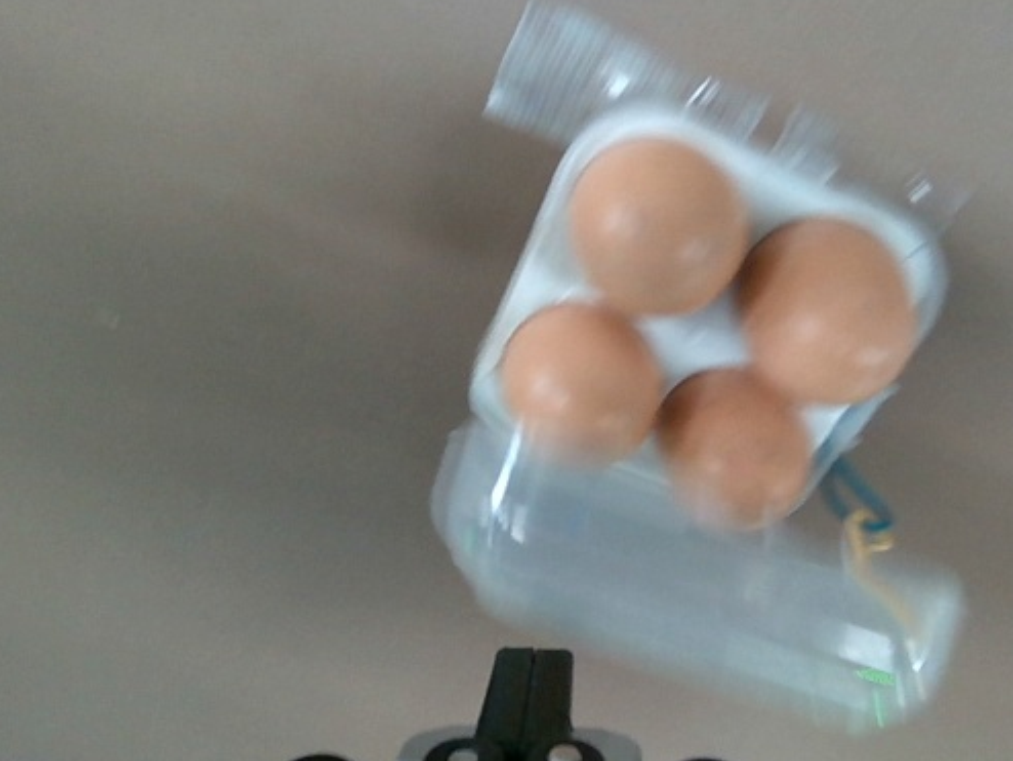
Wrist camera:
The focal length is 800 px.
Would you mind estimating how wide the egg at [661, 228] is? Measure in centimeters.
4.0 cm
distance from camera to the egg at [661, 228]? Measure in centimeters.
17.3 cm
